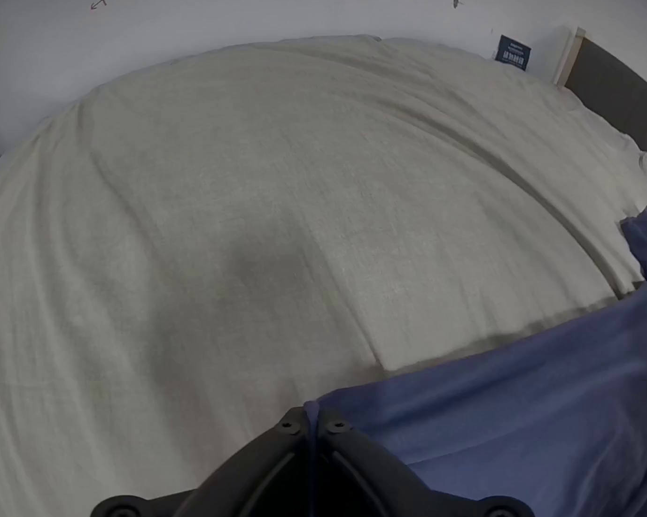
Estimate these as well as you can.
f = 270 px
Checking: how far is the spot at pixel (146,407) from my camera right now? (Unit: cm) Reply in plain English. Measured from the camera, the spot at pixel (146,407) is 10.5cm away.
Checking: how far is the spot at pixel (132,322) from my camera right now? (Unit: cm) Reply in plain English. Measured from the camera, the spot at pixel (132,322) is 12.9cm away.
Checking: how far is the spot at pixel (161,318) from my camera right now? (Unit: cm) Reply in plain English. Measured from the camera, the spot at pixel (161,318) is 13.1cm away.
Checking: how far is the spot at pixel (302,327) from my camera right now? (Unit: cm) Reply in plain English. Measured from the camera, the spot at pixel (302,327) is 13.4cm away.
